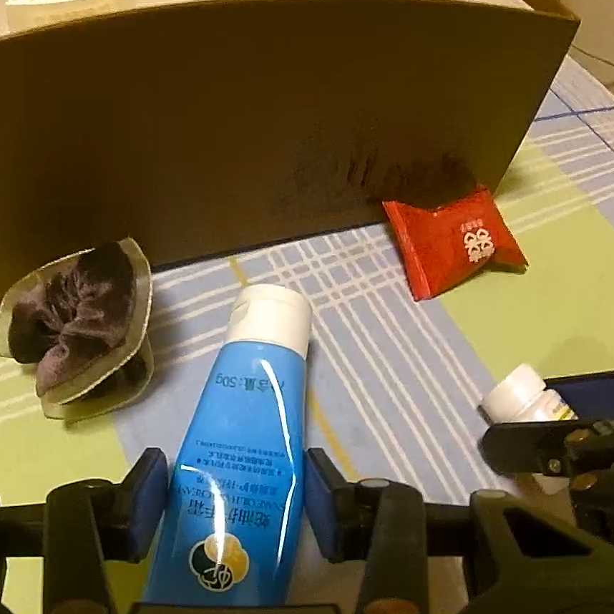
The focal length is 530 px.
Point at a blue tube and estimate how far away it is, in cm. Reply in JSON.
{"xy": [228, 539], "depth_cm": 13.3}
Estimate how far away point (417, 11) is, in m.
0.14
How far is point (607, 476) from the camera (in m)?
0.11
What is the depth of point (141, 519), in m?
0.11
